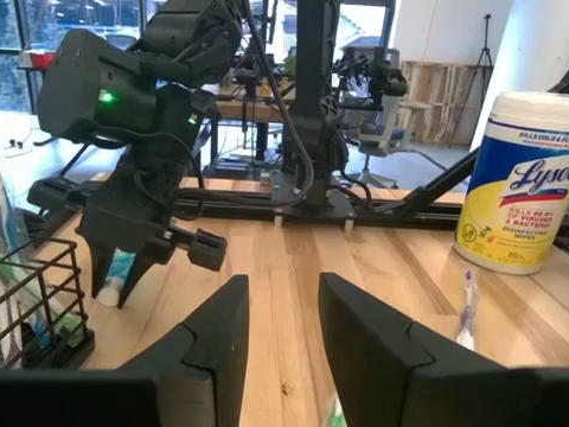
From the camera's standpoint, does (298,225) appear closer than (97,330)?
No

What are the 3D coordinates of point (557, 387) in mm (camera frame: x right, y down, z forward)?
(25, 16, 37)

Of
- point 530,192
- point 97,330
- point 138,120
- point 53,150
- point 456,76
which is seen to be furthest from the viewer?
point 456,76

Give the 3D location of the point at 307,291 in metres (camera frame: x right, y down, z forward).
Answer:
(0.025, 0.086, 0.430)

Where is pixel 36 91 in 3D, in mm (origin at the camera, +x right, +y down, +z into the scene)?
(-2860, -1402, 4176)

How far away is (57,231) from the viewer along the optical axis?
19.54 inches

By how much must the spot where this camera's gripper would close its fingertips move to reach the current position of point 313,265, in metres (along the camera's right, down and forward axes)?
(0.034, 0.044, 0.375)

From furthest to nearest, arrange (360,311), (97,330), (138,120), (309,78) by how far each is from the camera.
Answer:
(309,78) > (97,330) > (138,120) > (360,311)

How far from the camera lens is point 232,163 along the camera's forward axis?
293.7 centimetres

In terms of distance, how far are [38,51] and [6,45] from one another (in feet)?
2.85

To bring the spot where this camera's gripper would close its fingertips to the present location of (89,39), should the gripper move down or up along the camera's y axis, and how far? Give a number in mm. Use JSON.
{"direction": "up", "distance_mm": 141}

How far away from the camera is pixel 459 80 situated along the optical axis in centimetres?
480.6

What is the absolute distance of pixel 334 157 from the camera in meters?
0.56

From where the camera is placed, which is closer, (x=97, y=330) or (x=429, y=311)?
(x=97, y=330)

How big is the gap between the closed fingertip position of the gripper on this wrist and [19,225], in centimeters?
24.6

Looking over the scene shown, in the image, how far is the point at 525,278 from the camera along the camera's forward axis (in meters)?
0.50

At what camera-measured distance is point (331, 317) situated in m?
0.09

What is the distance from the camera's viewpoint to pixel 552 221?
18.75 inches

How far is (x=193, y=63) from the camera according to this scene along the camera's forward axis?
0.30 meters

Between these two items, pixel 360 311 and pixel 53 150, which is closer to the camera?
pixel 360 311

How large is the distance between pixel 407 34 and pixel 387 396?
515.4 cm

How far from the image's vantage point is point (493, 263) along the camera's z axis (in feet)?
1.65

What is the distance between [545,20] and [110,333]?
460.4 centimetres

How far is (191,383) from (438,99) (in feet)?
17.63

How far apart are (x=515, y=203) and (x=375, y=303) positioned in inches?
18.06

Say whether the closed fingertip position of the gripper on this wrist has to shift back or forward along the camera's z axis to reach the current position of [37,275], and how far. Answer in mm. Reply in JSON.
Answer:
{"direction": "forward", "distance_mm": 131}

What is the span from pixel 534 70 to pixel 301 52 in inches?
165.35
